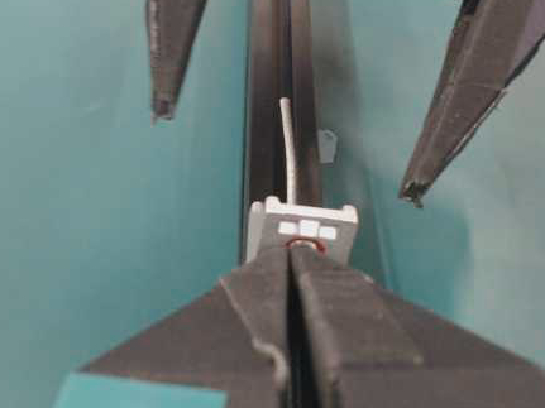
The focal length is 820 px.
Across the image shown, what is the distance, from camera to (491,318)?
0.794ft

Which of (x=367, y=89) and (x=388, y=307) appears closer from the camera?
(x=388, y=307)

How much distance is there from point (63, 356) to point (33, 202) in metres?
0.06

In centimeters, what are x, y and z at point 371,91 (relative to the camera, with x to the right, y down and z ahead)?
(3.8, -4.3, 31.7)

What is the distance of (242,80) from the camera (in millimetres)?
307

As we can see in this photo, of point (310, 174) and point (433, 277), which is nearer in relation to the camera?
point (310, 174)

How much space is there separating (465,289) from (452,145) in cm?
9.1

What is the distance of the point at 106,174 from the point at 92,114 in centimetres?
3.1

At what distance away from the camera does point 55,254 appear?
0.23m

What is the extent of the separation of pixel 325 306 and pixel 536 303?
0.16 metres

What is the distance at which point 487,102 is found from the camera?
16.8cm

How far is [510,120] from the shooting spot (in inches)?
12.60

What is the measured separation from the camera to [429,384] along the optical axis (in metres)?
0.08

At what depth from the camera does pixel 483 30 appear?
0.551 ft

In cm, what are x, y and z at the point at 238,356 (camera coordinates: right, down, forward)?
(-0.4, 1.7, 8.8)

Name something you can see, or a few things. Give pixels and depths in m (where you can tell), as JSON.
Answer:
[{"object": "wire", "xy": [287, 140]}, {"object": "bracket", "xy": [300, 228], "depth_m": 0.178}]

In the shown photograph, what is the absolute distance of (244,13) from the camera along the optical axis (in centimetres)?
34.3

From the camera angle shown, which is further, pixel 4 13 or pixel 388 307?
pixel 4 13
